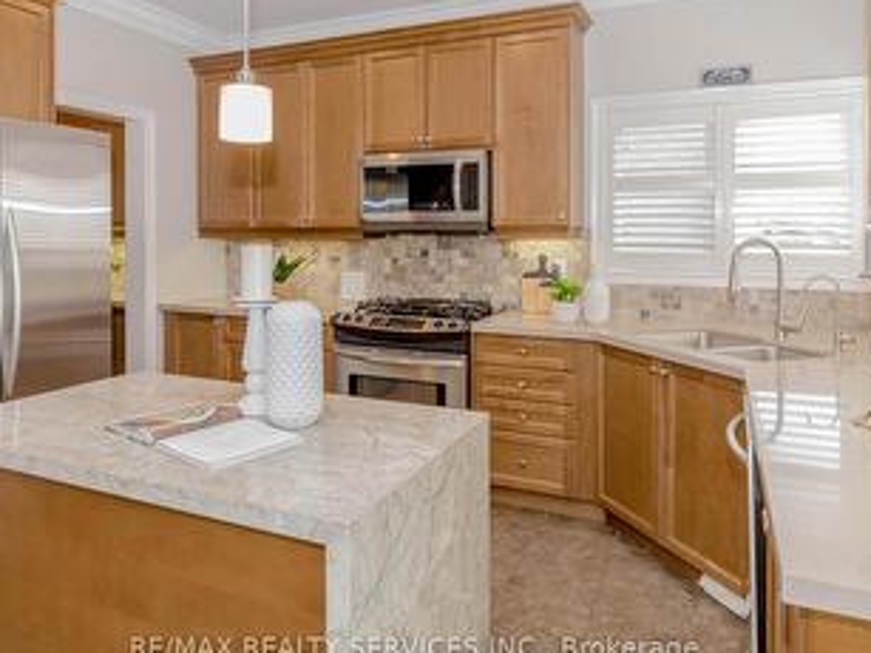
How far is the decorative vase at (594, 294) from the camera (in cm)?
352.9
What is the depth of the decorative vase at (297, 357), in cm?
163.9
